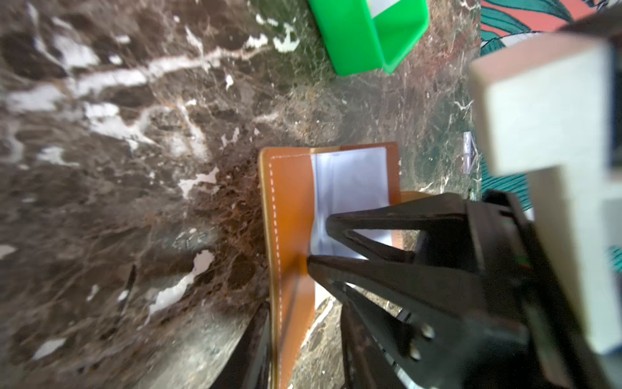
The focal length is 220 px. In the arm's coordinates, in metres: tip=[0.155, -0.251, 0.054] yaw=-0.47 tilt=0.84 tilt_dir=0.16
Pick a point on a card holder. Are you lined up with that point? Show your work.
Card holder: at (289, 208)
Spot straight below the gripper: (285, 303)
Error right in the picture ≈ 0.006 m
Error up in the picture ≈ 0.041 m
Picture right, in the arm's axes = (cos(yaw), sin(yaw)) = (cos(-0.47), sin(-0.47)) = (0.892, -0.453)
Picture up, in the arm's axes = (-sin(yaw), cos(yaw)) = (0.453, 0.892)
Move = error right * picture right + error up * picture up = 0.006 * (0.892, -0.453) + 0.041 * (0.453, 0.892) = (0.024, 0.034) m
Goal = tip + move = (0.155, -0.251) + (0.024, 0.034) = (0.179, -0.217) m
Length of the move = sqrt(0.024^2 + 0.034^2) = 0.042 m
Lined up (within 0.02 m)? 0.042 >= 0.02, so no
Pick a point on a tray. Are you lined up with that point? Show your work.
Tray: at (350, 40)
Spot straight below the gripper: (285, 303)
Error right in the picture ≈ 0.052 m
Error up in the picture ≈ 0.138 m
Picture right, in the arm's axes = (cos(yaw), sin(yaw)) = (cos(-0.47), sin(-0.47)) = (0.892, -0.453)
Picture up, in the arm's axes = (-sin(yaw), cos(yaw)) = (0.453, 0.892)
Move = error right * picture right + error up * picture up = 0.052 * (0.892, -0.453) + 0.138 * (0.453, 0.892) = (0.109, 0.100) m
Goal = tip + move = (0.155, -0.251) + (0.109, 0.100) = (0.264, -0.151) m
Length of the move = sqrt(0.109^2 + 0.100^2) = 0.148 m
Lined up (within 0.02 m)? 0.148 >= 0.02, so no
